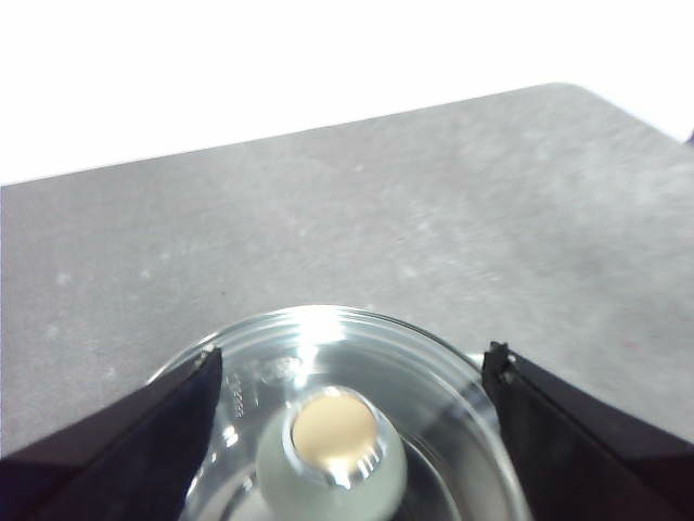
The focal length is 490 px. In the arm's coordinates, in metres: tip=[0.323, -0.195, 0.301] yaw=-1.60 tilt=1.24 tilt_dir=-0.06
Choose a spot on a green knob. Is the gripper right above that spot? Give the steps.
Green knob: pixel (334, 440)
Going straight down, the gripper lands: below the picture
Gap right in the picture ≈ -0.002 m
Gap up in the picture ≈ 0.029 m
Picture right, in the arm's axes = (cos(yaw), sin(yaw)) = (cos(-1.60), sin(-1.60)) = (-0.029, -1.000)
Picture up, in the arm's axes = (-sin(yaw), cos(yaw)) = (1.000, -0.029)
Move = gap right × picture right + gap up × picture up = -0.002 × (-0.029, -1.000) + 0.029 × (1.000, -0.029) = (0.029, 0.001) m
New position = tip + move = (0.323, -0.195) + (0.029, 0.001) = (0.352, -0.194) m
Length of the move = √(0.029² + 0.001²) = 0.029 m
Lined up (within 0.02 m)? 0.029 ≥ 0.02, so no
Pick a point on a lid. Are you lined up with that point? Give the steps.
Lid: pixel (434, 380)
Going straight down, the gripper lands: below the picture
Gap right in the picture ≈ 0.066 m
Gap up in the picture ≈ 0.114 m
Picture right, in the arm's axes = (cos(yaw), sin(yaw)) = (cos(-1.60), sin(-1.60)) = (-0.029, -1.000)
Picture up, in the arm's axes = (-sin(yaw), cos(yaw)) = (1.000, -0.029)
Move = gap right × picture right + gap up × picture up = 0.066 × (-0.029, -1.000) + 0.114 × (1.000, -0.029) = (0.112, -0.069) m
New position = tip + move = (0.323, -0.195) + (0.112, -0.069) = (0.435, -0.264) m
Length of the move = √(0.112² + (-0.069)²) = 0.132 m
Lined up (within 0.02 m)? 0.132 ≥ 0.02, so no
